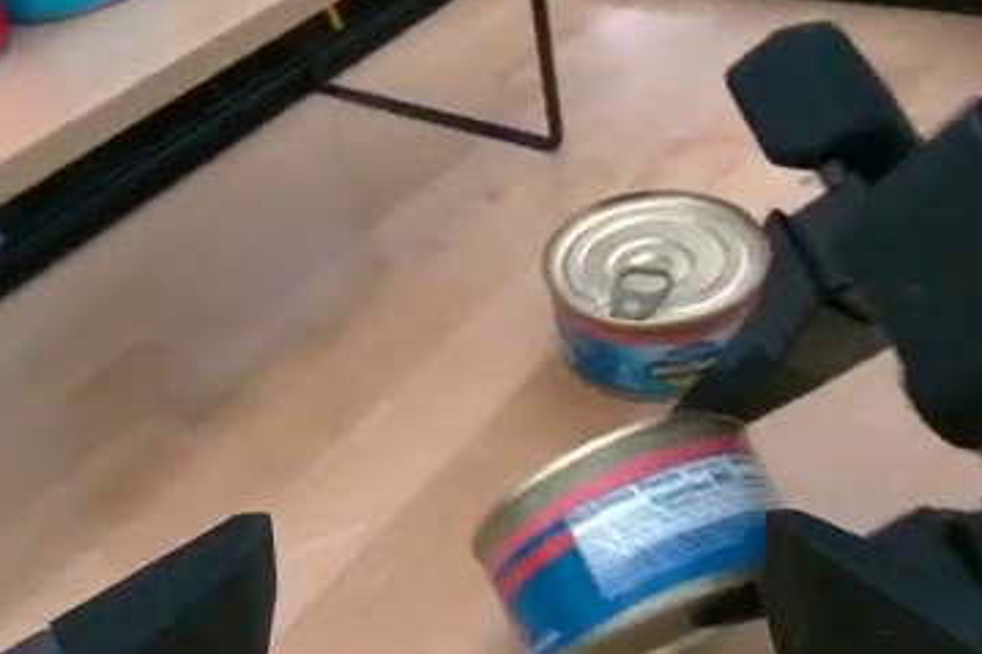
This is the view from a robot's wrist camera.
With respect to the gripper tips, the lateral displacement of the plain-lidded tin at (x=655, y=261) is 8.0 cm to the right.
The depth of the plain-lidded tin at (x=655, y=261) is 34.7 cm.
